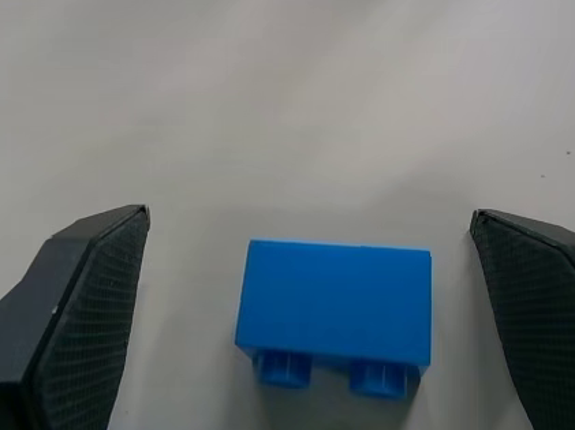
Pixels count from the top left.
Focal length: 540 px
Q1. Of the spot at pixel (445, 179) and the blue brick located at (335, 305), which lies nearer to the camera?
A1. The blue brick located at (335, 305).

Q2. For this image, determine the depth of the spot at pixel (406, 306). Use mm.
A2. Roughly 84 mm.

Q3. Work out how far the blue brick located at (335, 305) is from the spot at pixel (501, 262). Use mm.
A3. Roughly 31 mm.

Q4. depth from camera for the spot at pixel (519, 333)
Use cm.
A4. Roughly 8.7 cm.

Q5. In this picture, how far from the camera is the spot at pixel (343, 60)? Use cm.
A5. Roughly 12.8 cm.

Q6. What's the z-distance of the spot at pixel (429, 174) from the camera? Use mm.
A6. Roughly 112 mm.

